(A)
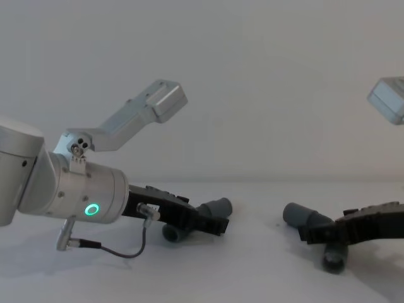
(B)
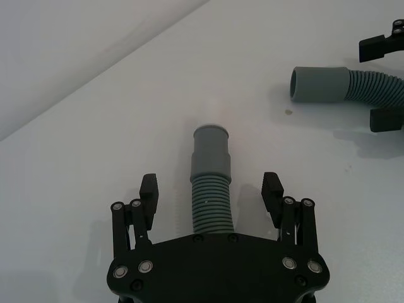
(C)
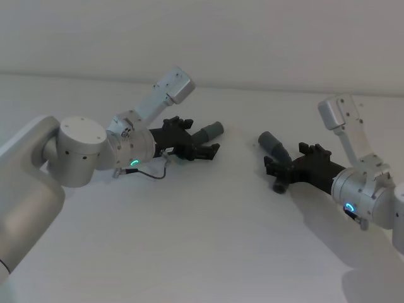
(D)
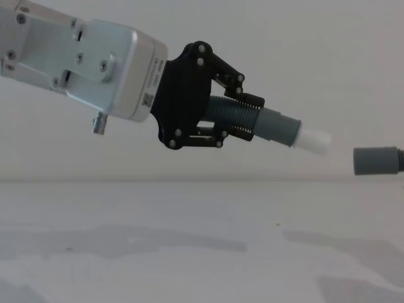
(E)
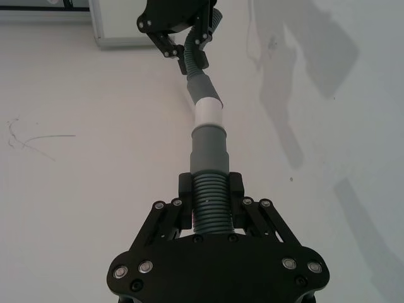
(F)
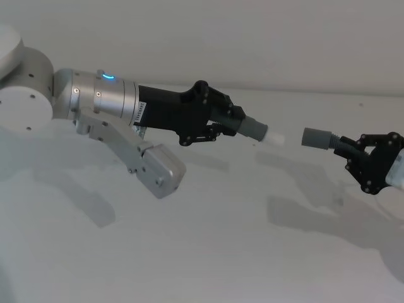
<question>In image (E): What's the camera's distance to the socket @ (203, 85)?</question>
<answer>9.8 in</answer>
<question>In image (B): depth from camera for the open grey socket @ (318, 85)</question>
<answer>7.6 in</answer>
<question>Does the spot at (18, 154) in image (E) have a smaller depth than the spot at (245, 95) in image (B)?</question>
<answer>no</answer>
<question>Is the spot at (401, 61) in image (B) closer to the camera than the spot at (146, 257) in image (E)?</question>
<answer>no</answer>
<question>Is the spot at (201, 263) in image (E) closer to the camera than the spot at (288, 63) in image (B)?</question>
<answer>yes</answer>
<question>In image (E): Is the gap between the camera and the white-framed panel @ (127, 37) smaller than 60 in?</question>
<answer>yes</answer>
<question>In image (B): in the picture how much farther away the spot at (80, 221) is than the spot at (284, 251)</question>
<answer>1.9 in</answer>
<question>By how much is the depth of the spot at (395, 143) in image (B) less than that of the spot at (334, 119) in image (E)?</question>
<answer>2.0 in</answer>
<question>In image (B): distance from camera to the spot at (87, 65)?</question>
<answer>9.4 in</answer>
